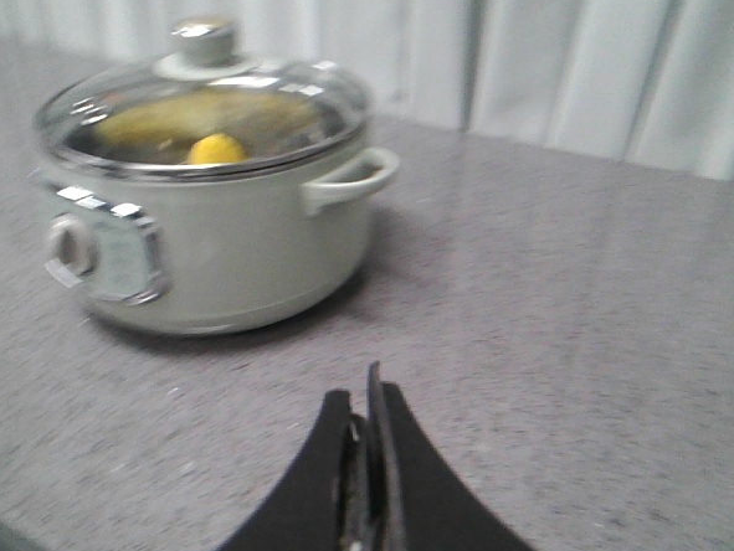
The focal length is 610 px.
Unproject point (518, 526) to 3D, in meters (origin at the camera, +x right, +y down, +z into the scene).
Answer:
(0.080, 0.133, 0.329)

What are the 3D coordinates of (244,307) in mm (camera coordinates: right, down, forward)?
(-84, 22, 414)

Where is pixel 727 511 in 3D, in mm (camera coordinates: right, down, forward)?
(194, 128, 339)

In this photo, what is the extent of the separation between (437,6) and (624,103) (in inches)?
9.34

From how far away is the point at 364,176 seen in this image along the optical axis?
43.5cm

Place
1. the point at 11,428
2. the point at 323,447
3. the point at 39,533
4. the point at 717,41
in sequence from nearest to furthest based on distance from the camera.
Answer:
the point at 323,447 → the point at 39,533 → the point at 11,428 → the point at 717,41

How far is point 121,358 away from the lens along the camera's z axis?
1.411 ft

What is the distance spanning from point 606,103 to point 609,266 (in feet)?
0.812

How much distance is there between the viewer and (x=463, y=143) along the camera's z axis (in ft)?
2.468

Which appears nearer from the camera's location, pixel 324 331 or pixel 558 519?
pixel 558 519

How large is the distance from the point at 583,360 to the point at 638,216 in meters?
0.239

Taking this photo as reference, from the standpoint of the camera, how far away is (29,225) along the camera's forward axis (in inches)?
22.80

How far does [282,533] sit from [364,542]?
37 millimetres

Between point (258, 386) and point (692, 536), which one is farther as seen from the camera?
point (258, 386)

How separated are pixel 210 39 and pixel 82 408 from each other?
256mm

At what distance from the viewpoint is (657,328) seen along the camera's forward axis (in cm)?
46.9

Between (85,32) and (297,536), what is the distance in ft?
3.761

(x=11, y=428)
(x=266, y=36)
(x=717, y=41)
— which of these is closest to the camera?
(x=11, y=428)

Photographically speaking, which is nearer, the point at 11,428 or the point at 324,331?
the point at 11,428

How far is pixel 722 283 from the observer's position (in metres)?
0.519

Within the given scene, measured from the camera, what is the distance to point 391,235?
0.573 m

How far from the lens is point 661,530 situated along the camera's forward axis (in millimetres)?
329

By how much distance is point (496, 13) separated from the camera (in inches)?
27.18
